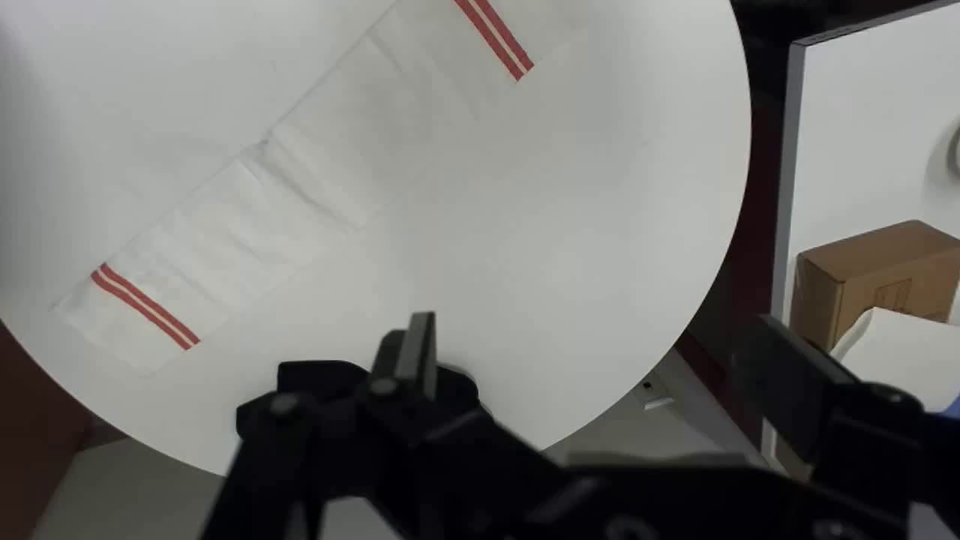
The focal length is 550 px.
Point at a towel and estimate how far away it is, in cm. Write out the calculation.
Pixel: (448, 53)
Endpoints: (283, 118), (371, 218)
Size in the image = √((371 − 283)² + (218 − 118)²) = 133 px
Physical size ≈ 14.2 cm
Depth = focal length × physical size ÷ size in the image = 550 × 14.2 ÷ 133 = 58.7 cm
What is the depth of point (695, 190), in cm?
69.9
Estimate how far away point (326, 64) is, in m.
0.553
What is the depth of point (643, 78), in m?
0.614
